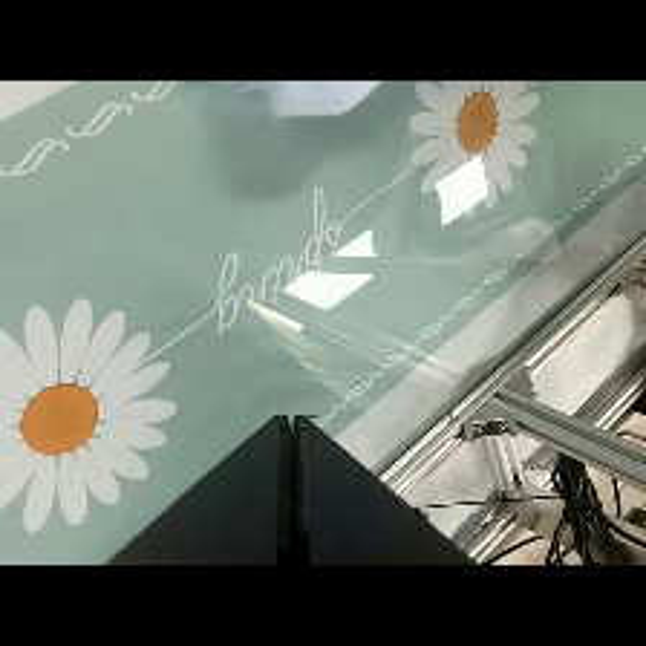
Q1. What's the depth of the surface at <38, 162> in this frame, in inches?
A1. 12.0 inches

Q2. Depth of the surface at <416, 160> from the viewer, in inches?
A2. 17.0 inches

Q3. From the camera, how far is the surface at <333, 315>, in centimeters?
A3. 42.9 centimeters

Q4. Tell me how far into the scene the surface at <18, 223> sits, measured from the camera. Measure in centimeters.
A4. 30.6 centimeters

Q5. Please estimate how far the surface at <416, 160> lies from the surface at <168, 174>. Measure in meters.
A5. 0.168 meters

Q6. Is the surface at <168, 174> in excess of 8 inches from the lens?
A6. Yes

